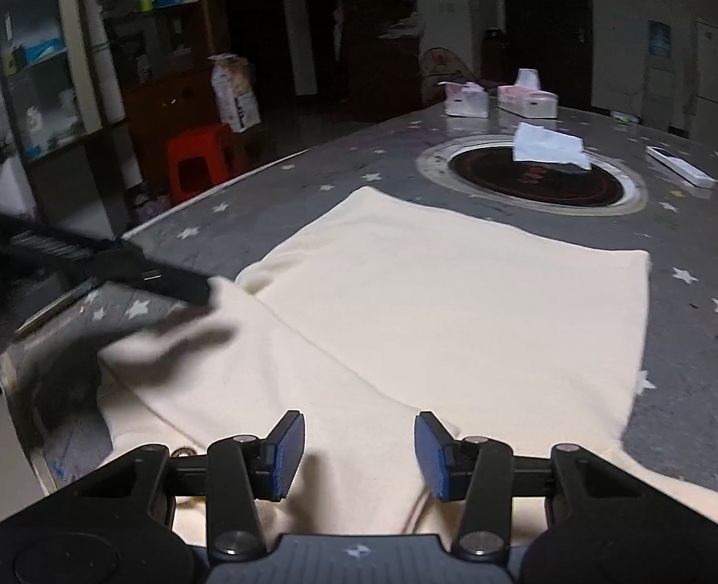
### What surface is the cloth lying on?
A grey table with white stars

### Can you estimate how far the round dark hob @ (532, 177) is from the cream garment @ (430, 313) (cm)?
32.5 cm.

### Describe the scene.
A cream garment lies partly folded on a grey surface with white stars, with dark gripper jaws in the foreground and another dark arm reaching in from the left. Further back are a round dark panel with a white sheet on it and two tissue boxes. A red stool and glass-fronted shelves stand in the dim room behind.

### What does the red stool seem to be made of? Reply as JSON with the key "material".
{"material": "plastic"}

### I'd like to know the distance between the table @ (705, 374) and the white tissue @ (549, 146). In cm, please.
47.3 cm.

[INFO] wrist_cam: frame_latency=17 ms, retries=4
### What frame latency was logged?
17 ms

